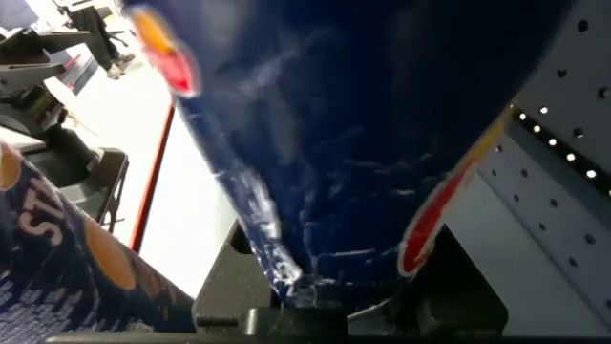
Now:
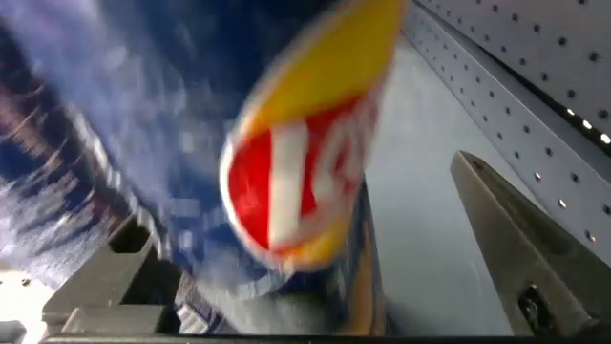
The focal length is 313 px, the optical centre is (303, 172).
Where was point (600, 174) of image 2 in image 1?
[546, 170]
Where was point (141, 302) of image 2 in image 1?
on the gripper
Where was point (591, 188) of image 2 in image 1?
[541, 184]
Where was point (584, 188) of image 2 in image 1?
[536, 184]
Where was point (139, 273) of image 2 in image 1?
on the gripper
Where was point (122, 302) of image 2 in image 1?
on the gripper
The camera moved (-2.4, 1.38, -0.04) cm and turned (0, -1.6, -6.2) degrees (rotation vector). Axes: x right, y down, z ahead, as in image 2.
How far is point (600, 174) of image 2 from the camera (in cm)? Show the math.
In image 1: (546, 170)
Lens distortion: small
Corrected for the turn = (546, 170) rotated by (0, 1.6, 6.2) degrees = (559, 197)
Parallax in x = 559 − 600 = -41 px
Pixels from centre = 559 − 303 = 256 px
Depth = (focal length × move right − pixels from centre × move ahead) ÷ parallax = (313 × (-2.4) − 256 × (-0.04)) ÷ (-41) = (-751.2 − (-10.24)) ÷ (-41) = -740.96 ÷ (-41) = 18.1 cm
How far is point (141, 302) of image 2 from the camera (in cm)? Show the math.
In image 1: it moves with the camera, so can't triangulate
Estimated depth ≈ 7.5 cm
